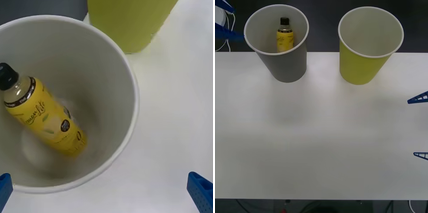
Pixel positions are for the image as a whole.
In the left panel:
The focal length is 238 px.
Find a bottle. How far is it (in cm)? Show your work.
Position in the image: (40, 116)
Endpoints: (23, 123), (52, 95)
Apparent span = sqrt((52 - 23)**2 + (123 - 95)**2) = 40 px
Physical span ~ 5.7 cm
Distance from the camera = focal length * physical span / apparent span = 238 * 5.7 / 40 = 33.9 cm
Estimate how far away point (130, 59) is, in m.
0.55
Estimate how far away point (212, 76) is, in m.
0.55
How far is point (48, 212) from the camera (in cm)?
43.1
